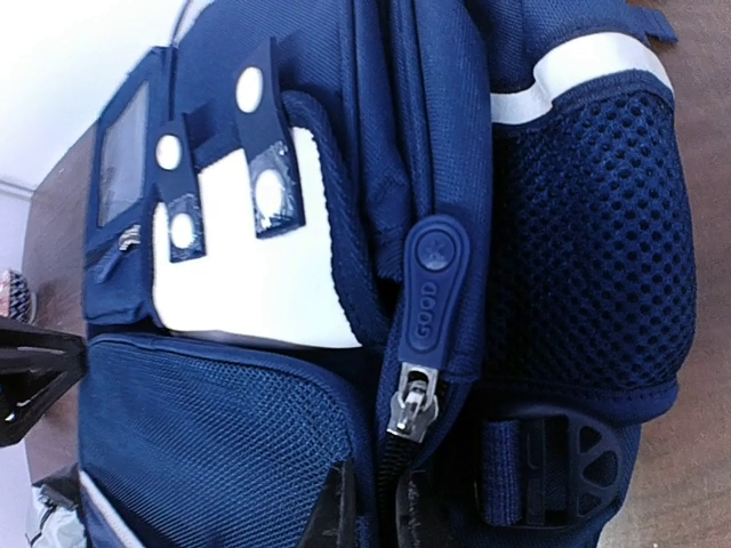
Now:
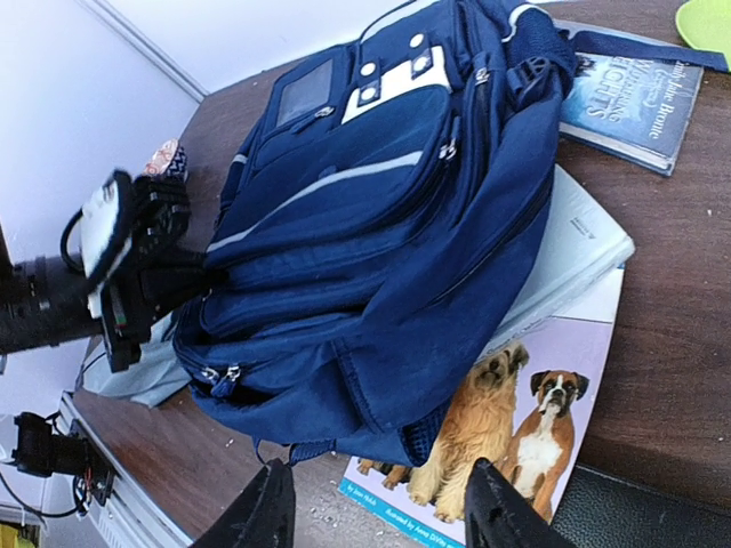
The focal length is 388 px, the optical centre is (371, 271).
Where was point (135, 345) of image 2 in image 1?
moved
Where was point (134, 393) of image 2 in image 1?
out of view
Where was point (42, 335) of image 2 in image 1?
moved
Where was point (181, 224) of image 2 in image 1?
moved
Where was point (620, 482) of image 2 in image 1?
out of view
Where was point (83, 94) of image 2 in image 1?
out of view
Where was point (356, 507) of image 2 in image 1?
out of view
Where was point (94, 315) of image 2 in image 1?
out of view
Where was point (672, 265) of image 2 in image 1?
hidden
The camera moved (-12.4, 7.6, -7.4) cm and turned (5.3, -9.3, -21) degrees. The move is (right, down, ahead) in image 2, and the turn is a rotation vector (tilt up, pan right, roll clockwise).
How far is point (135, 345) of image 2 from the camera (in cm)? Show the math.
In image 1: it moved, so can't triangulate
Depth ≈ 20.1 cm
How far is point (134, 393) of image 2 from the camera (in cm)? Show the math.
In image 1: out of view, so can't triangulate
Depth ≈ 36.8 cm
